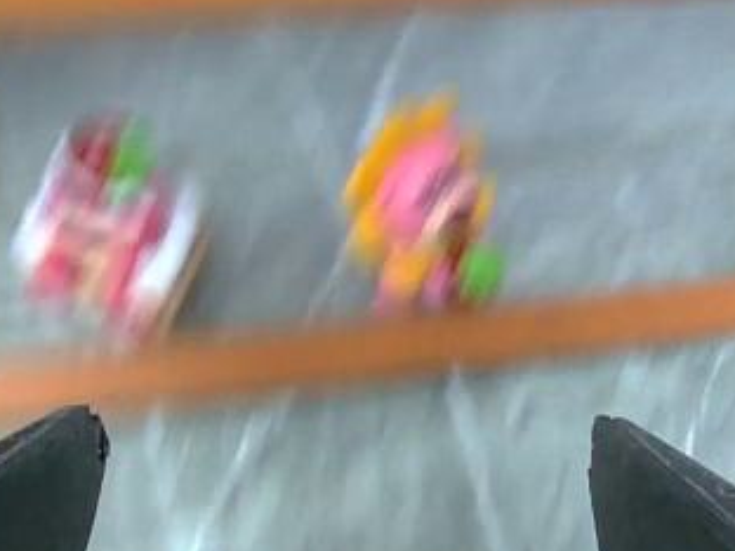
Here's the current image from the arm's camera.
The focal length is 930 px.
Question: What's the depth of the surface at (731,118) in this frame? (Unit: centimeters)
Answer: It's 40.2 cm away.

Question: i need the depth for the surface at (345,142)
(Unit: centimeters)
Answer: 37.5 cm or so.

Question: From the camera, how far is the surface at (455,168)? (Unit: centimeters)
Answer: I'd estimate 28.8 cm.

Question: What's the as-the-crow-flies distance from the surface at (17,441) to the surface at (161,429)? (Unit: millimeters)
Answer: approx 196 mm

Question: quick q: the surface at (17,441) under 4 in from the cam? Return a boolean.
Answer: false

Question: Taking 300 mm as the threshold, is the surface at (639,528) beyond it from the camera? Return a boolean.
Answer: false

